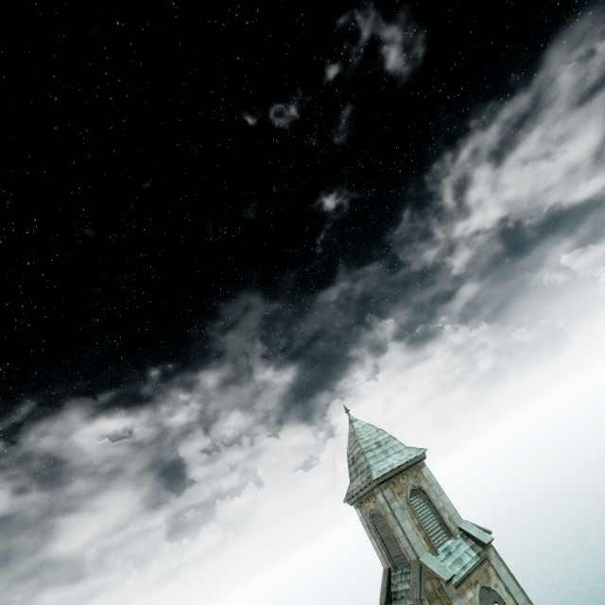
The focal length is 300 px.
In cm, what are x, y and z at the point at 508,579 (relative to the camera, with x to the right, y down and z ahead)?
(1291, 1743, 1900)

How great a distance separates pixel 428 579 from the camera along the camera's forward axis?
18.6 m

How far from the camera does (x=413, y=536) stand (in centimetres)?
2005

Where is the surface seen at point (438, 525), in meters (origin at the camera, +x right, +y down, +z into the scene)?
(9.42, 15.45, 21.00)

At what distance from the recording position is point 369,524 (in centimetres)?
2339

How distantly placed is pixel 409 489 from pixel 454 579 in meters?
5.16

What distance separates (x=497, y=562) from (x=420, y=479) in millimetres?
6049

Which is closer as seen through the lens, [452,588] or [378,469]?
[452,588]

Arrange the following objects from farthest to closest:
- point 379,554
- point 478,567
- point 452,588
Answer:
1. point 379,554
2. point 478,567
3. point 452,588

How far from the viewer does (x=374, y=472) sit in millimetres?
22203

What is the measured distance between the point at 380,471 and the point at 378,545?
587 centimetres

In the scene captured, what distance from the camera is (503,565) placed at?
19.5m

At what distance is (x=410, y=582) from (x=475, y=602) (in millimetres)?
3610

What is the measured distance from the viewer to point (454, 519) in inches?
846

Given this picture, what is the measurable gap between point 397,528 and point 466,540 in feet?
15.4

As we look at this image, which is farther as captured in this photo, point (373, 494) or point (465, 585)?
point (373, 494)

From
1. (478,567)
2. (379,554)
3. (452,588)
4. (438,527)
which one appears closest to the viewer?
(452,588)

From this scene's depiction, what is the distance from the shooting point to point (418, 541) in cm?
1992

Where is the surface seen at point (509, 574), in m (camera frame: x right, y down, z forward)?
(13.70, 17.94, 19.97)

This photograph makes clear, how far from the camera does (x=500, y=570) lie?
19281 millimetres

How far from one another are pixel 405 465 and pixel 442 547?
5093 mm

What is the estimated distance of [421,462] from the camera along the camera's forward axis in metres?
23.9
